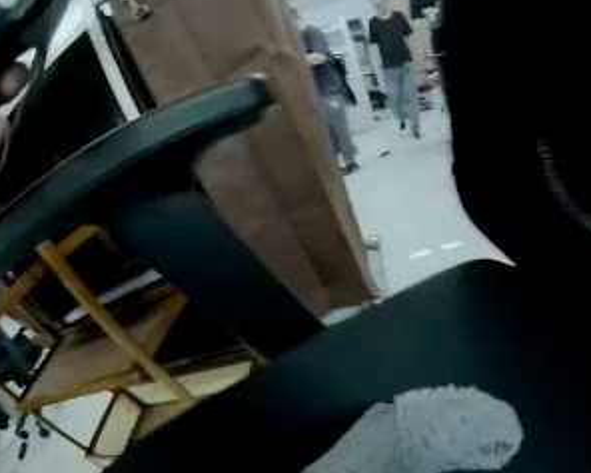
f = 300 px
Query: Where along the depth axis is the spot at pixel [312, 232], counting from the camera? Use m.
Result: 0.750m.
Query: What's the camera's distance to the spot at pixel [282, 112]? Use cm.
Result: 62.1cm.
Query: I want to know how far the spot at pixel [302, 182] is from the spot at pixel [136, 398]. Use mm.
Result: 1053mm.
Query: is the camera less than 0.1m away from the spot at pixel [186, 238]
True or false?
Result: False.
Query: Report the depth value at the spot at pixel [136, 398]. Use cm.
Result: 109.2cm.
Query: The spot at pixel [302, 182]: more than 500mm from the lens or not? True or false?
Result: True.
